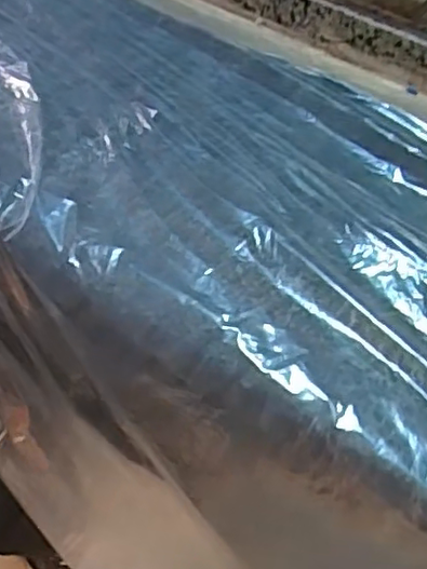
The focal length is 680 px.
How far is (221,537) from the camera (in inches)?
14.57

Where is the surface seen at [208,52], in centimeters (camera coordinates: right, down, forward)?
(-0.3, -13.3, 39.5)

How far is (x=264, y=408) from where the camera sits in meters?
0.27

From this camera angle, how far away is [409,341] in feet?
0.94

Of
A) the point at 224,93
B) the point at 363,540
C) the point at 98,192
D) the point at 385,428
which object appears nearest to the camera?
the point at 385,428

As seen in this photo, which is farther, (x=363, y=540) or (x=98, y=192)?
(x=98, y=192)

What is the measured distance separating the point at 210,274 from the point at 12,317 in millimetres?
121

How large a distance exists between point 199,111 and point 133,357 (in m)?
0.14

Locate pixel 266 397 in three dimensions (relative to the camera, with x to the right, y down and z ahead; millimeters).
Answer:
(21, 45, 269)

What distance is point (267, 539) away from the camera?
1.121 ft

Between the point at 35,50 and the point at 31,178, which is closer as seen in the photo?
the point at 31,178

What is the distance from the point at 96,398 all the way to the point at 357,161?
18.3 centimetres

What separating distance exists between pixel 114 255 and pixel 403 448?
0.470 ft

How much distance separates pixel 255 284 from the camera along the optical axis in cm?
29.9

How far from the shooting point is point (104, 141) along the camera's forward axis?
1.138 ft

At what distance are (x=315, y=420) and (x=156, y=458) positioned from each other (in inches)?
4.77

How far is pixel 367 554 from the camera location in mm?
300

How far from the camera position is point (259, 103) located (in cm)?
37.0

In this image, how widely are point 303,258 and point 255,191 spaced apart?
46 millimetres

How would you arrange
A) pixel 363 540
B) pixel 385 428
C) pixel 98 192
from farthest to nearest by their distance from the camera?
1. pixel 98 192
2. pixel 363 540
3. pixel 385 428

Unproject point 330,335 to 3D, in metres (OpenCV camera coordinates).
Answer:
(0.048, 0.021, 0.285)

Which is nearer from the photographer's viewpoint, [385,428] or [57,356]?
[385,428]

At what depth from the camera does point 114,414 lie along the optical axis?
357 millimetres
